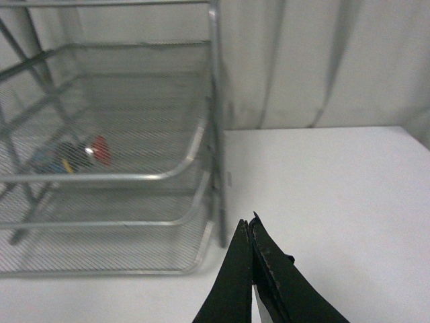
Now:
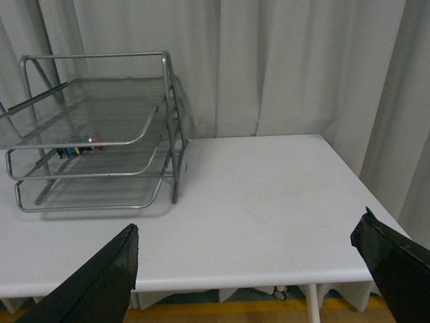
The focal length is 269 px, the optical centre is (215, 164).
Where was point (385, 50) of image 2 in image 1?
out of view
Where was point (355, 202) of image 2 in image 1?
out of view
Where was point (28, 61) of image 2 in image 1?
out of view
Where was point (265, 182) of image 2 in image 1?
[350, 207]
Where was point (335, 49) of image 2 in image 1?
out of view
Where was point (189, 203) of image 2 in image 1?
hidden
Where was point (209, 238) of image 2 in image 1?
out of view
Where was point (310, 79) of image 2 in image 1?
[410, 48]
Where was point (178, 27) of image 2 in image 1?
out of view
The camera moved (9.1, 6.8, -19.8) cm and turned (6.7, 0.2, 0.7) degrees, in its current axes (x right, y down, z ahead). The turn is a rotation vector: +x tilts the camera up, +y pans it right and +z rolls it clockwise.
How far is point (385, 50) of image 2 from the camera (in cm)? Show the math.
Same point in image 1: out of view, so can't triangulate
Depth: about 60.0 cm
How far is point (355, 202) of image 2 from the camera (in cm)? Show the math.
Same point in image 1: out of view, so can't triangulate
Depth: about 51.6 cm
